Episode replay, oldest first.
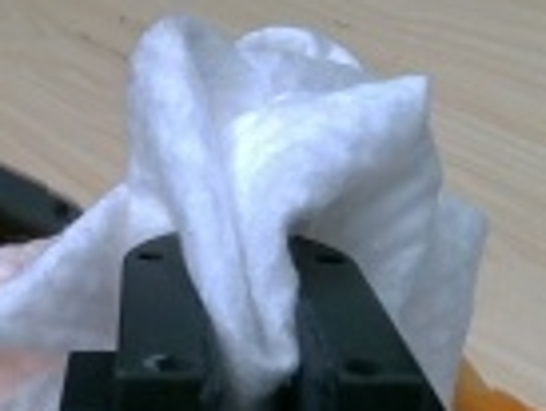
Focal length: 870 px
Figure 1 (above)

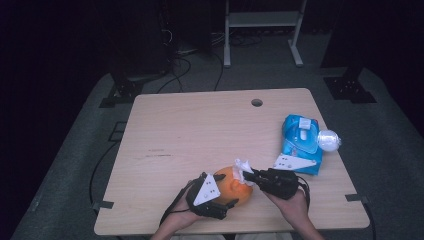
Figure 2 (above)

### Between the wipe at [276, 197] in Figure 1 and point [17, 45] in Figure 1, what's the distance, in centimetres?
Around 39.4 centimeters.

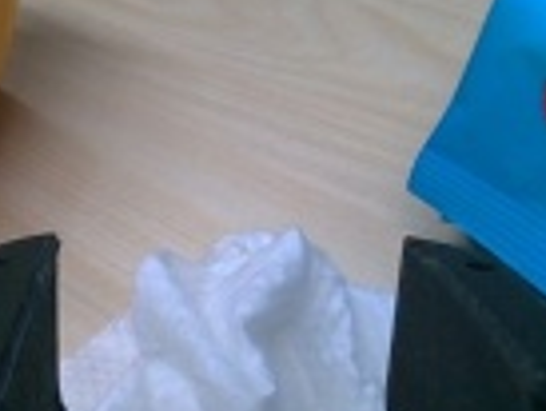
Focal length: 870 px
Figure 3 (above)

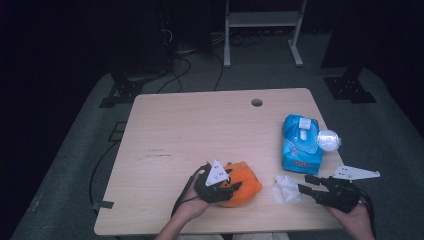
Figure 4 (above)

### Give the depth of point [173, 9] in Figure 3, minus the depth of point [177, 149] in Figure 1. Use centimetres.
19.1 centimeters.

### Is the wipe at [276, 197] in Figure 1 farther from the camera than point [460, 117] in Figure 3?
No.

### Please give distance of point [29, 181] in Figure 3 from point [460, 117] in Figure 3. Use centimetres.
Around 12.0 centimeters.

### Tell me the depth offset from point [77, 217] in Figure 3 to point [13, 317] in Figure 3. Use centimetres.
Around -15.1 centimeters.

